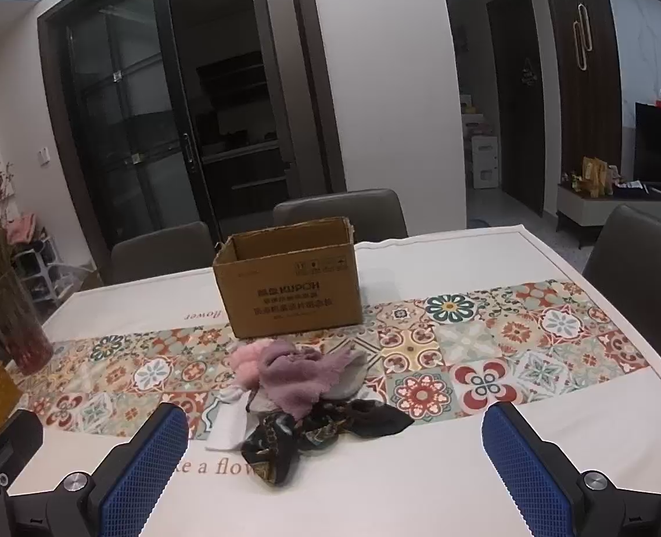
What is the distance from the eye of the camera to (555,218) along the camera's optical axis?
2523 millimetres

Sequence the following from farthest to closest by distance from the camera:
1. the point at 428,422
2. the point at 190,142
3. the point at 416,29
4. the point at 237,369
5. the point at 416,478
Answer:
1. the point at 190,142
2. the point at 416,29
3. the point at 237,369
4. the point at 428,422
5. the point at 416,478

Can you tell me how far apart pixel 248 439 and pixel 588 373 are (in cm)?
47.8

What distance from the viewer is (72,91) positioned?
1485 mm

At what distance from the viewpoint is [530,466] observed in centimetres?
7.3

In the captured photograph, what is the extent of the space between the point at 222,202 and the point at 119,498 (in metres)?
3.88

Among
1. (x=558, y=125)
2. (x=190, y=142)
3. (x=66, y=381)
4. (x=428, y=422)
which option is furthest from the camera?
(x=558, y=125)

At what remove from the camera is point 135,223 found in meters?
1.90

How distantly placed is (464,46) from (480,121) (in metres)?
0.92

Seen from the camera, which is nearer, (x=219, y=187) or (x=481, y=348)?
(x=481, y=348)

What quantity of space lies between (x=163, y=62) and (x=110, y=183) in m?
0.77

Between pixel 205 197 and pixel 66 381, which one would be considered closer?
pixel 66 381

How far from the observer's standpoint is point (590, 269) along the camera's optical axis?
0.71m

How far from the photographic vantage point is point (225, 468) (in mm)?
384

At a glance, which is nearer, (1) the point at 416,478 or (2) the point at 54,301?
(1) the point at 416,478

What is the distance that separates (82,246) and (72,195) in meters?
0.32

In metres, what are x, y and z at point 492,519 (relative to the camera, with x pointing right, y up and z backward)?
(0.166, -0.252, -0.270)

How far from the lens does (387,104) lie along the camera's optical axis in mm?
1510

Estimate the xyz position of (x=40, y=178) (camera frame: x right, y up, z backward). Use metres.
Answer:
(-1.763, 0.600, -1.605)

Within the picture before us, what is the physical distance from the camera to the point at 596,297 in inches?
21.69

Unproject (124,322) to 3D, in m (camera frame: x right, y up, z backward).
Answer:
(-0.505, -0.122, -0.767)

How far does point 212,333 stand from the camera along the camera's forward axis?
666mm

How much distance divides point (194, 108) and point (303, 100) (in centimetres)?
241.0
